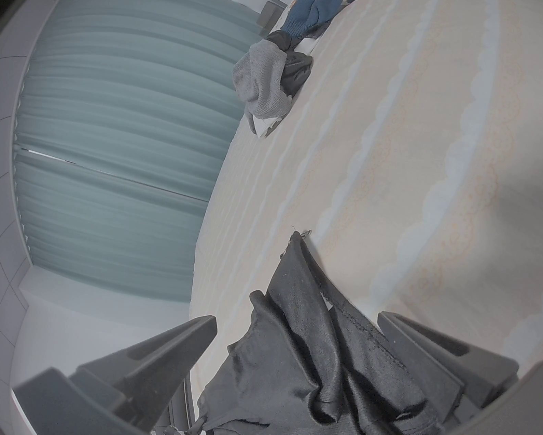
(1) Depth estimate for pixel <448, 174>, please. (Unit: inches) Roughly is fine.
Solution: approximately 3 inches
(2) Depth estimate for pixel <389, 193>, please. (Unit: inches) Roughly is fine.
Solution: approximately 4 inches
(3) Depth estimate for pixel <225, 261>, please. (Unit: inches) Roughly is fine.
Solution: approximately 17 inches
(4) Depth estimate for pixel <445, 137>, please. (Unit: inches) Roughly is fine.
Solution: approximately 3 inches
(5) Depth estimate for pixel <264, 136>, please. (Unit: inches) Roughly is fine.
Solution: approximately 16 inches
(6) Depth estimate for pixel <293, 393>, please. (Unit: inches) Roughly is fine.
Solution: approximately 4 inches
